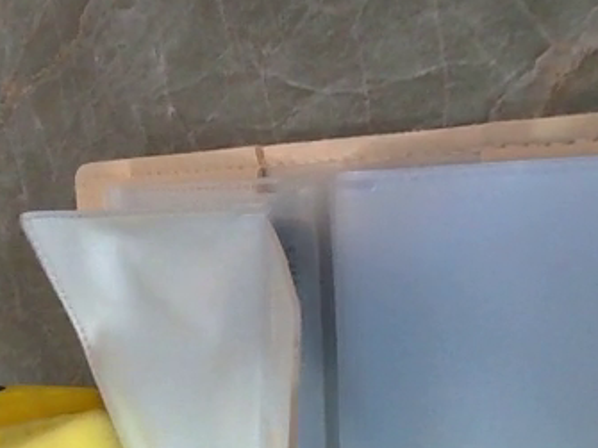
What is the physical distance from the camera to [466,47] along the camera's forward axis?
3.89 inches

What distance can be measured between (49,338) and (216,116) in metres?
0.100

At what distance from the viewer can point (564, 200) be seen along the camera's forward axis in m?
0.081

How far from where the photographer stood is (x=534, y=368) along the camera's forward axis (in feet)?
0.277

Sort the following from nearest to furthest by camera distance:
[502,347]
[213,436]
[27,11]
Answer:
1. [502,347]
2. [213,436]
3. [27,11]

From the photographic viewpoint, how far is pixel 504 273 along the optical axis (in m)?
0.087

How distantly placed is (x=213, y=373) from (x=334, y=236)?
0.039 metres

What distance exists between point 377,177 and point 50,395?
111 mm

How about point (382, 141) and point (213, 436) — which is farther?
point (213, 436)

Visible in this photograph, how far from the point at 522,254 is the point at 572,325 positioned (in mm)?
10

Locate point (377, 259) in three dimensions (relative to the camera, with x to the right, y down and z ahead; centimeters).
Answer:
(1.2, 0.5, 10.3)

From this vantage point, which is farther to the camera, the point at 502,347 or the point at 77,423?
the point at 77,423

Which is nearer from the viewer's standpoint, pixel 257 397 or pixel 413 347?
pixel 413 347

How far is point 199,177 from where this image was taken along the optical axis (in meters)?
0.144

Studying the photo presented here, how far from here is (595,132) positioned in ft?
0.282

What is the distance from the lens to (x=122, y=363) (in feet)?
0.482

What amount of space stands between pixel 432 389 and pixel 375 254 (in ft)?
0.070

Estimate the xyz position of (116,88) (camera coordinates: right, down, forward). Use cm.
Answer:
(-4.2, -3.1, 16.5)

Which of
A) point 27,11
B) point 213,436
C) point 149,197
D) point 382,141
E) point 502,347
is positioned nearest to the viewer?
point 502,347

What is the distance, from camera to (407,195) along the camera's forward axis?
0.099 metres

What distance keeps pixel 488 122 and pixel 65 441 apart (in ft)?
0.353

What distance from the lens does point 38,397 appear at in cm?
17.1

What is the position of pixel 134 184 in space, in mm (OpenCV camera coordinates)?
(-38, -9, 161)
